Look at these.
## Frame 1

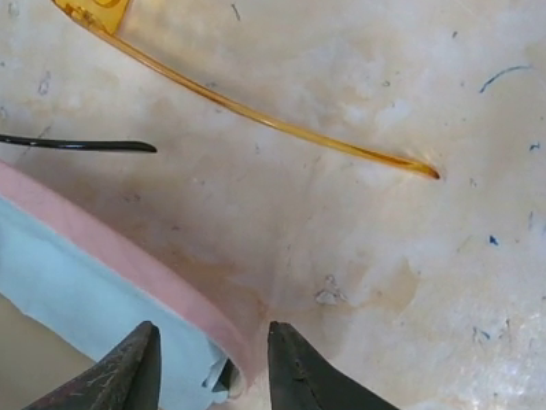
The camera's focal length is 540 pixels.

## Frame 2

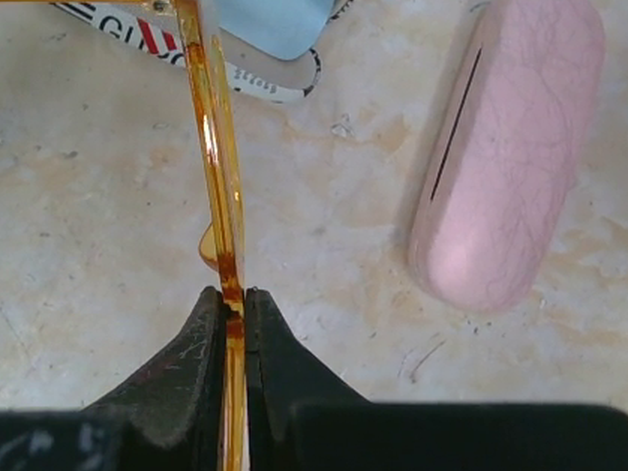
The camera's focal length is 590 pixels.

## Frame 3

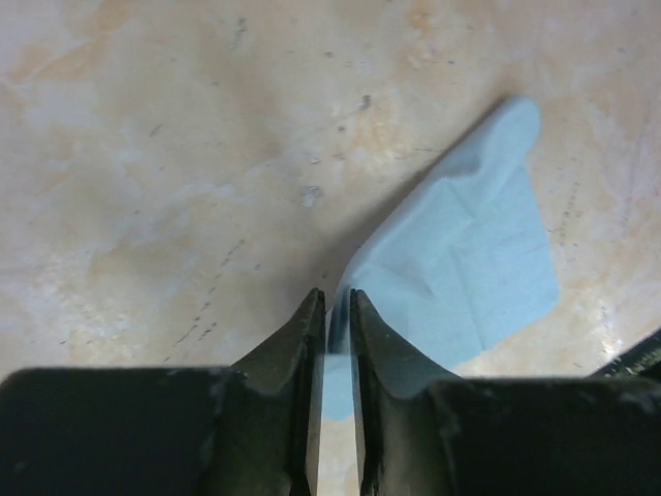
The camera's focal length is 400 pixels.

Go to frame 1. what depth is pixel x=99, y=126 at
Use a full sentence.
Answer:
The depth at pixel x=99, y=126 is 9.1 inches.
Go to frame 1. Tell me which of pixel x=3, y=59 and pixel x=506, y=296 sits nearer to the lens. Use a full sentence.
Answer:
Of the two, pixel x=3, y=59 and pixel x=506, y=296, the one nearest the camera is pixel x=506, y=296.
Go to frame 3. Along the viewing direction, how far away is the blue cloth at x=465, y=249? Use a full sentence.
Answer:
The blue cloth at x=465, y=249 lies at roughly 7.4 inches from the camera.
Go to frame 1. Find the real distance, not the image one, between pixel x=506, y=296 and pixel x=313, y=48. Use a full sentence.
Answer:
Pixel x=313, y=48 lies at a distance from pixel x=506, y=296 of about 4.6 inches.
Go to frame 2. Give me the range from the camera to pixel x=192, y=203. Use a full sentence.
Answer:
The depth of pixel x=192, y=203 is 10.6 inches.
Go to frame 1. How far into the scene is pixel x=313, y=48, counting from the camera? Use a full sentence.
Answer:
The camera is separated from pixel x=313, y=48 by 8.5 inches.
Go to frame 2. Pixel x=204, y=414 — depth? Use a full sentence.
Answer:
Pixel x=204, y=414 sits 2.8 inches from the camera.
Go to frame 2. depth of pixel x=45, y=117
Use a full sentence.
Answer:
The distance from the camera to pixel x=45, y=117 is 9.9 inches.
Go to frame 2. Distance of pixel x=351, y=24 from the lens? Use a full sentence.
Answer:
The range from the camera to pixel x=351, y=24 is 11.3 inches.
